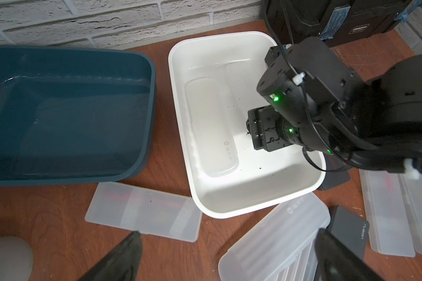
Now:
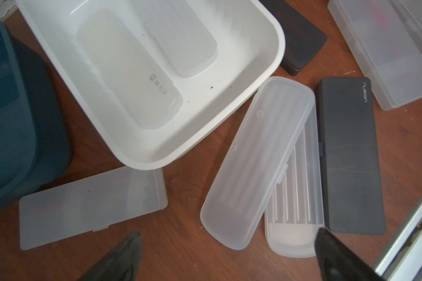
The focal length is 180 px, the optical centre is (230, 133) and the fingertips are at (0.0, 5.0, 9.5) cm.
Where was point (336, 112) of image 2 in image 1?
[339, 235]
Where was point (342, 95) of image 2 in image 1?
[347, 225]
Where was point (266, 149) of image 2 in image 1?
[283, 237]
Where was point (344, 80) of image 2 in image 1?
[353, 215]
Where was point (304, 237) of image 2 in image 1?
out of view
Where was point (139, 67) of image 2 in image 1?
[219, 130]
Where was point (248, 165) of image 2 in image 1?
[266, 242]
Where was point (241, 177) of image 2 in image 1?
[258, 249]
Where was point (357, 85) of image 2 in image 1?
[359, 223]
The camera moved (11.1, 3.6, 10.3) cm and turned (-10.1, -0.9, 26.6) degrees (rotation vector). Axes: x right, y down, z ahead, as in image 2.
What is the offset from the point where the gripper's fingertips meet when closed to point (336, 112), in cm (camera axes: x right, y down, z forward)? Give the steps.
Match in image 1: (339, 235)
Lens distortion: small, but non-square pixels can throw off triangulation
Depth ≈ 25.0 cm
Right of the camera ≈ 14.8 cm
Down from the camera ≈ -2.7 cm
Offset = (right, down, depth) - fingertips = (14.8, -2.7, 25.0) - (0.0, 5.0, 9.5) = (14.8, -7.7, 15.5) cm
Between the fingers? no
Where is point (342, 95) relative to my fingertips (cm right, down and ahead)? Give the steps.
Match in image 1: (347, 225)
Lens distortion: small, but non-square pixels can throw off triangulation
Depth ≈ 25.3 cm
Right of the camera ≈ 15.9 cm
Down from the camera ≈ -5.0 cm
Offset = (right, down, depth) - fingertips = (15.9, -5.0, 25.3) - (0.0, 5.0, 9.5) = (15.9, -10.0, 15.8) cm
Between the fingers? no
